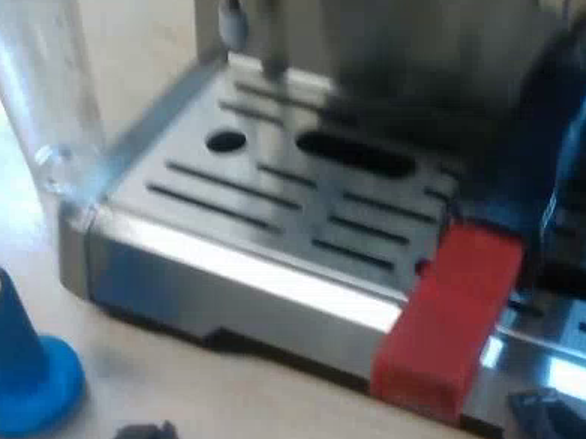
The distance from the surface at x=540, y=213 to the surface at x=351, y=206 is 0.165 m.
Of the surface at x=351, y=206 and the surface at x=540, y=213, the one with the larger depth is the surface at x=351, y=206.
The surface at x=453, y=174 lies at a distance from the surface at x=144, y=231 of about 0.135 m.
